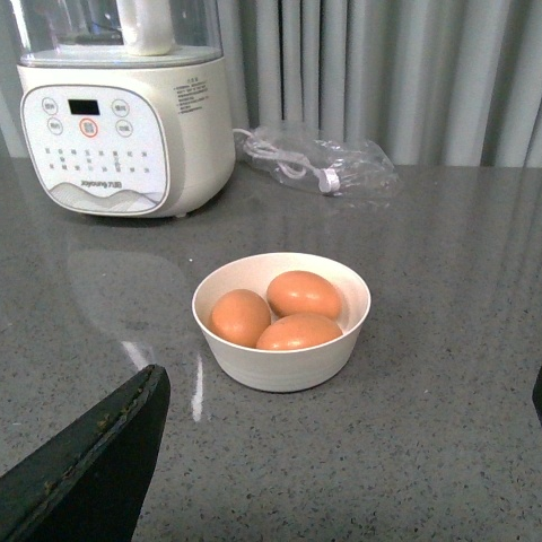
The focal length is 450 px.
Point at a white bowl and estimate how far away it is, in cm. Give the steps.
Location: (291, 369)
Opposite edges: (198, 322), (363, 322)
Apparent size = 363 - 198 = 165 px
Actual size ≈ 10.9 cm
Distance = focal length · actual size / apparent size = 450 · 10.9 / 165 = 29.7 cm
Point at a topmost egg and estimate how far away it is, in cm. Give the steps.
Location: (295, 293)
Opposite edges: (266, 292), (340, 296)
Apparent size = √((340 - 266)² + (296 - 292)²) = 74 px
Actual size ≈ 5.5 cm
Distance = focal length · actual size / apparent size = 450 · 5.5 / 74 = 33.4 cm
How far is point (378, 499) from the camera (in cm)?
22.6
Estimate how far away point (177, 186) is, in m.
0.482
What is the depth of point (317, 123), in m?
0.701
